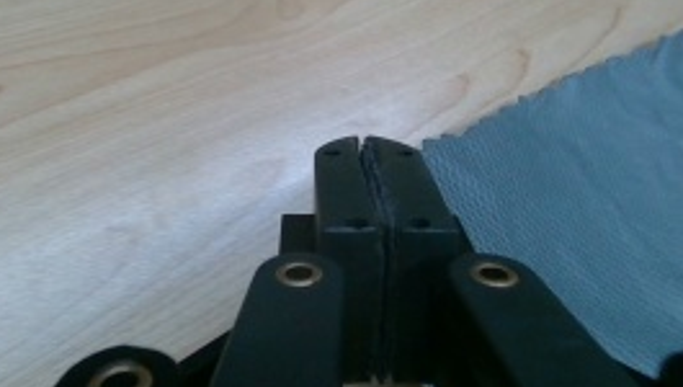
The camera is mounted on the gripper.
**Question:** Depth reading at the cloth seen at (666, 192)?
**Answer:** 216 millimeters.

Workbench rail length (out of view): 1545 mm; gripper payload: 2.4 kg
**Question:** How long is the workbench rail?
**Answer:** The workbench rail is 1545 mm long.

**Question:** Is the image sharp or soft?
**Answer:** Rather soft and slightly blurry

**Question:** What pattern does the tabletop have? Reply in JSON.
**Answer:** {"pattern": "wood grain"}

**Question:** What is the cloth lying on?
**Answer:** A light wooden surface

